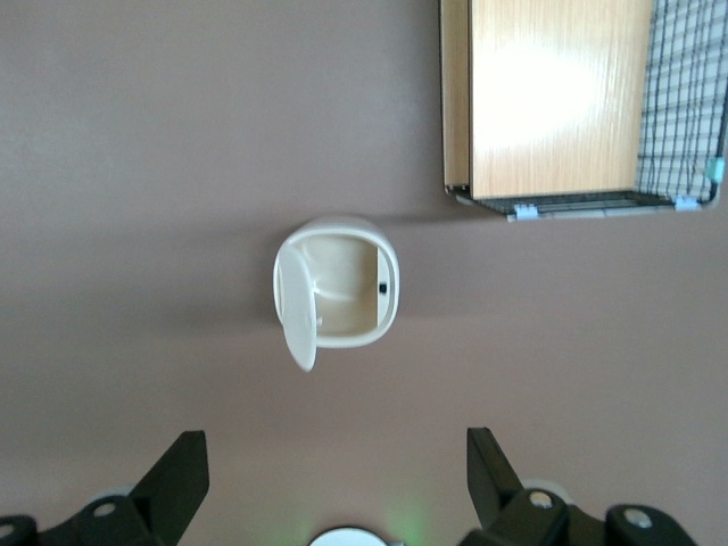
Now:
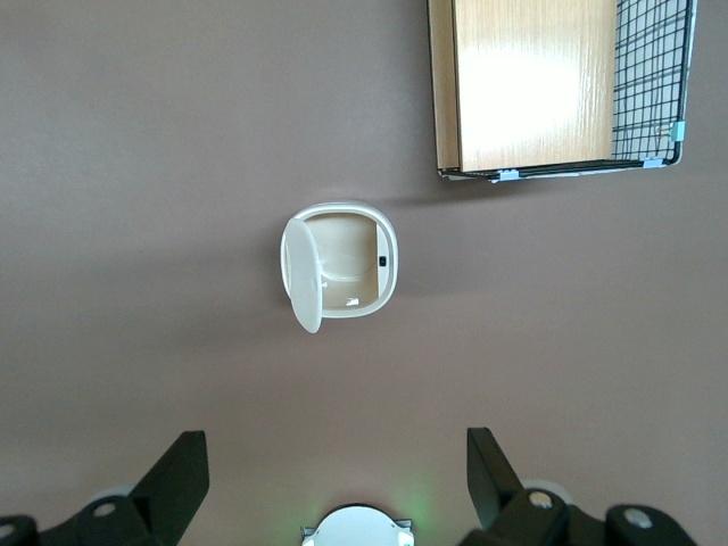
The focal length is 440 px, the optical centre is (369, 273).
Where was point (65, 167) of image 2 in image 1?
[45, 171]
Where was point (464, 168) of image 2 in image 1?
[475, 194]
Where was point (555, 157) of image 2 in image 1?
[574, 185]
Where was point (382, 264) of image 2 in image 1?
[382, 291]
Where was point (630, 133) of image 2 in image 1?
[658, 165]
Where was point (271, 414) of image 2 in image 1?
[261, 433]
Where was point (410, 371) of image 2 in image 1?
[407, 393]
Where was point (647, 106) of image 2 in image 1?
[681, 137]
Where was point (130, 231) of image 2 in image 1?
[114, 241]
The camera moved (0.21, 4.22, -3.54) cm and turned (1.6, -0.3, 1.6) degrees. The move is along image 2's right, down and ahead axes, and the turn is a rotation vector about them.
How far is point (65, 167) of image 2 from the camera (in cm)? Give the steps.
In image 1: (45, 171)
Lens distortion: small
With the camera's turn undone = (45, 171) rotated by (-1.6, 0.3, -1.6) degrees = (48, 193)
Shift in y = 193 - 167 = 26 px
Pixels from centre = 193 - 273 = -80 px
Depth = (focal length × move down - pixels from centre × move ahead) / shift = (440 × 4.22 - (-80) × (-3.54)) / 26 = (1856.8 - 283.2) / 26 = 1573.6 / 26 = 60.5 cm
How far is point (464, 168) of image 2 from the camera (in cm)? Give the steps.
In image 1: (475, 194)
Lens distortion: small
With the camera's turn undone = (475, 194) rotated by (-1.6, 0.3, -1.6) degrees = (475, 204)
Shift in y = 204 - 168 = 36 px
Pixels from centre = 204 - 273 = -69 px
Depth = (focal length × move down - pixels from centre × move ahead) / shift = (440 × 4.22 - (-69) × (-3.54)) / 36 = (1856.8 - 244.26) / 36 = 1612.54 / 36 = 44.8 cm
